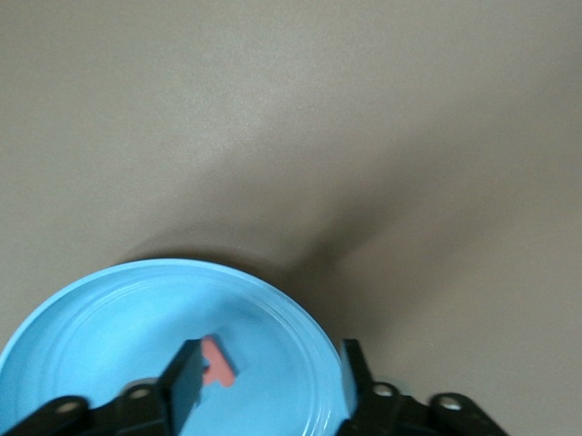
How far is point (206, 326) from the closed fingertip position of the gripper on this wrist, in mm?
57

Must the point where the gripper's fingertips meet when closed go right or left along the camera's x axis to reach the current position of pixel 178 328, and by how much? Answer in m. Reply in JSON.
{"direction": "left", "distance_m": 0.057}

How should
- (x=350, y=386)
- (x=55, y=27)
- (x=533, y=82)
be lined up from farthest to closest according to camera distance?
1. (x=533, y=82)
2. (x=55, y=27)
3. (x=350, y=386)

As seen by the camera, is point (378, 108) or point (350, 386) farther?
point (378, 108)

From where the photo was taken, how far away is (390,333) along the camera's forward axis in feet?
0.726

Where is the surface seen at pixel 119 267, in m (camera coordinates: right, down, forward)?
(-0.085, 0.022, 0.172)

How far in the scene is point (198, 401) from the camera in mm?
212

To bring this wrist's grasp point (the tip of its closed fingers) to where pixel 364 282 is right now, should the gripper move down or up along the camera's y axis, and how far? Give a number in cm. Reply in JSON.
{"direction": "up", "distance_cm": 2.6}

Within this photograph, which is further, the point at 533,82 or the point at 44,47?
the point at 533,82

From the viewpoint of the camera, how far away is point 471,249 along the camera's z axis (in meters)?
0.216

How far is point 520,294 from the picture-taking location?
0.224 m

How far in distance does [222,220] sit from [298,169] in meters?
0.052

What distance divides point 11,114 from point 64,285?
0.096 metres

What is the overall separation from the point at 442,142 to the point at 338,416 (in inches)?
6.78

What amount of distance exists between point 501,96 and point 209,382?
0.239 meters

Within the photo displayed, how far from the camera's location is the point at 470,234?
0.704 feet

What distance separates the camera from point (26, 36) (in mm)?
178

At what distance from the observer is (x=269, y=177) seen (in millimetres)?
199

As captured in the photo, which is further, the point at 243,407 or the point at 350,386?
the point at 243,407

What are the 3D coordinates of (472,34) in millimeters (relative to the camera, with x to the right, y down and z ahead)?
(100, -105, 195)

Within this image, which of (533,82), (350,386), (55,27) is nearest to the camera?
(350,386)

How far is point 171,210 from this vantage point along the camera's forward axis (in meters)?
0.198

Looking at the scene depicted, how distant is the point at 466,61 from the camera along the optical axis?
0.647 feet

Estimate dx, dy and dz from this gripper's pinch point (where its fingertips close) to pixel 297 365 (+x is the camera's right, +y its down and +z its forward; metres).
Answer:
(0.013, 0.024, 0.046)

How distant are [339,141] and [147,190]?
0.111 meters

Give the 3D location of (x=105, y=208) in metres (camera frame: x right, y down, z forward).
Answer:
(-0.105, -0.008, 0.195)
